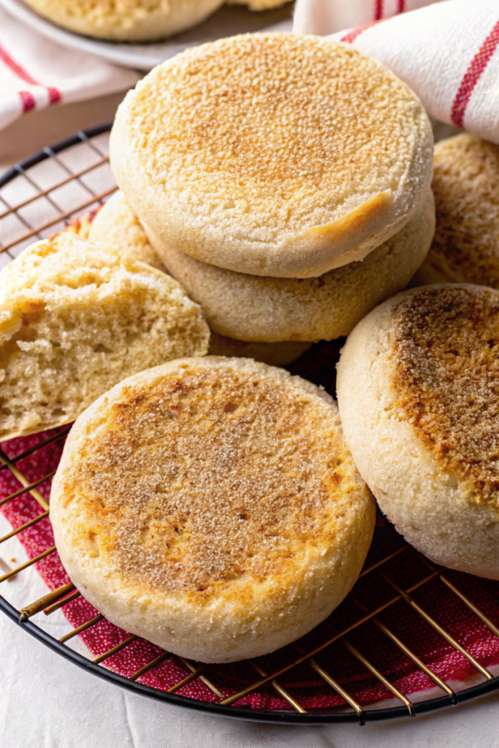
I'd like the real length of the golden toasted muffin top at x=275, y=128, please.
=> 9.1 centimeters.
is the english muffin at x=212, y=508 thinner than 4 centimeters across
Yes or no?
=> no
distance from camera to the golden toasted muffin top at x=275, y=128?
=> Estimated at 30.8 centimeters.
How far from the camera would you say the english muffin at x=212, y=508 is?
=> Roughly 28.6 centimeters.
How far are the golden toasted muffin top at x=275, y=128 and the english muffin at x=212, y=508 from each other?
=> 11.2 centimeters
